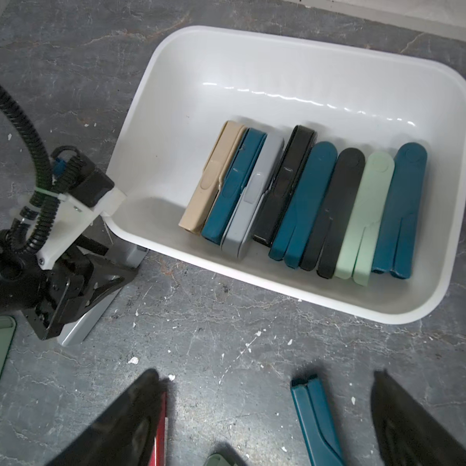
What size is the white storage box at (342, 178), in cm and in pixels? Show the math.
Actual size ~ 34.9 cm
Edges: (119, 134), (464, 203)
Apparent size = sqrt((464 - 119)**2 + (203 - 134)**2) = 352 px
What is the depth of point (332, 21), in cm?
36.8
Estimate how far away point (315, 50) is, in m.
0.280
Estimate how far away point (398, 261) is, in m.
0.268
